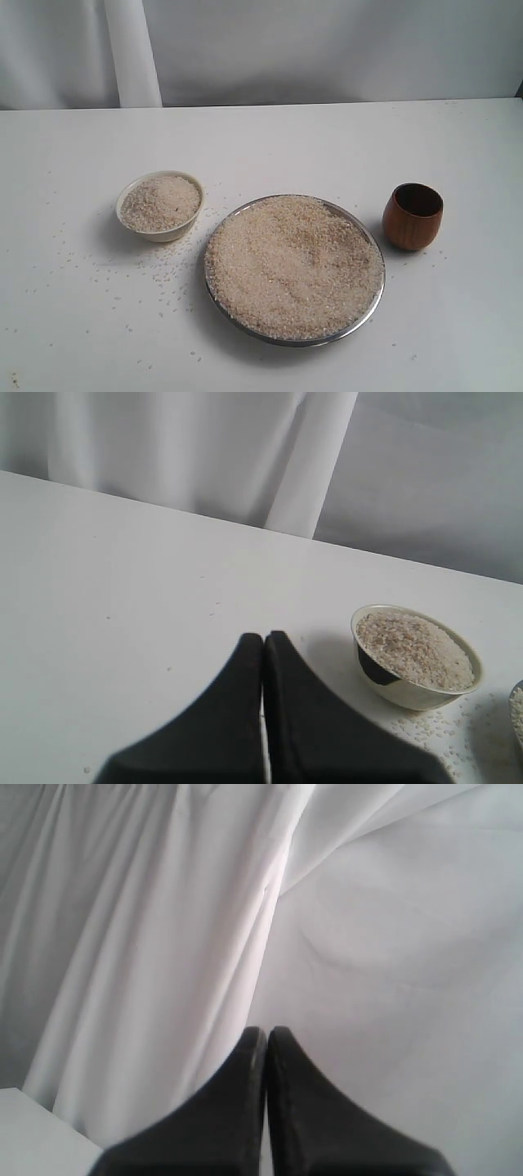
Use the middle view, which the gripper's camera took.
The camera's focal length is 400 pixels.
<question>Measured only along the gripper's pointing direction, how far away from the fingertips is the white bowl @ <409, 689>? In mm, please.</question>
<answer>Estimated 183 mm.</answer>
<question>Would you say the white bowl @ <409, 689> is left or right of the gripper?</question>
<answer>Right, I think.</answer>
